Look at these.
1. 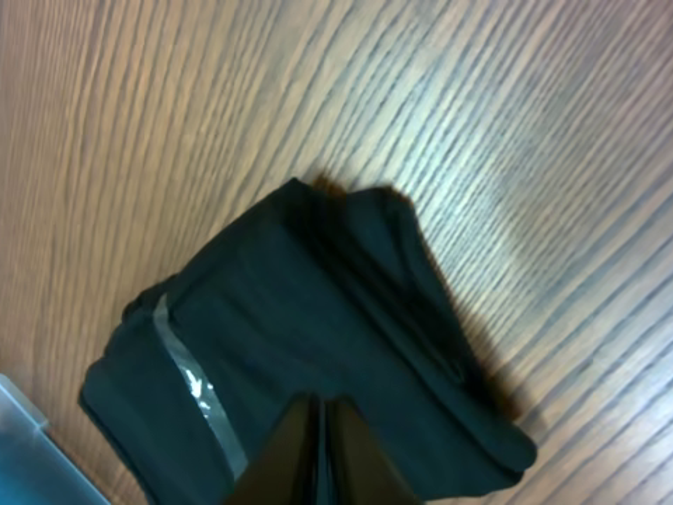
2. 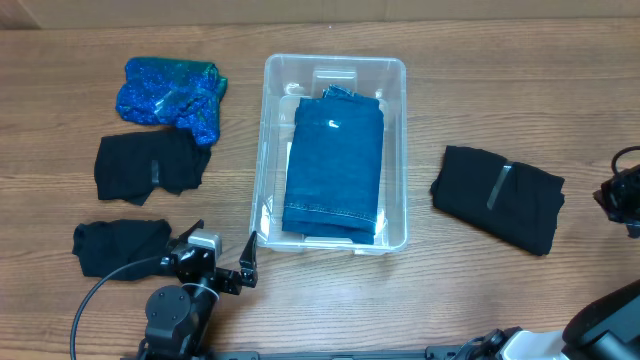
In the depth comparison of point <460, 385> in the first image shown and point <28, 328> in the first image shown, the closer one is point <460, 385> in the first image shown.
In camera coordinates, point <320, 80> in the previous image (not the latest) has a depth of 21.2 cm.
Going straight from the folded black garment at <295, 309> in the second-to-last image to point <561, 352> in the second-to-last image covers 12.0 cm.
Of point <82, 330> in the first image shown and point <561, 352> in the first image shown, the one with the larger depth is point <82, 330> in the first image shown.
